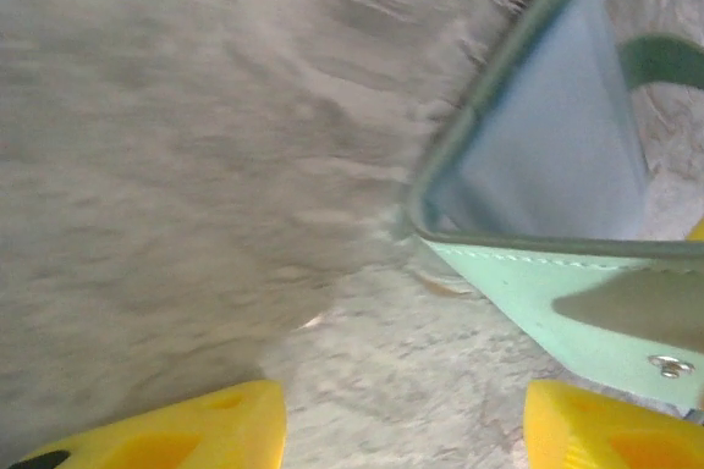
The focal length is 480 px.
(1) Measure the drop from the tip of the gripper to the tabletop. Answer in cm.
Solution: 1.9 centimetres
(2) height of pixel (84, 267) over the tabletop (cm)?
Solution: 0.0 centimetres
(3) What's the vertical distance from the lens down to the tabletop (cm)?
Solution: 7.7 centimetres
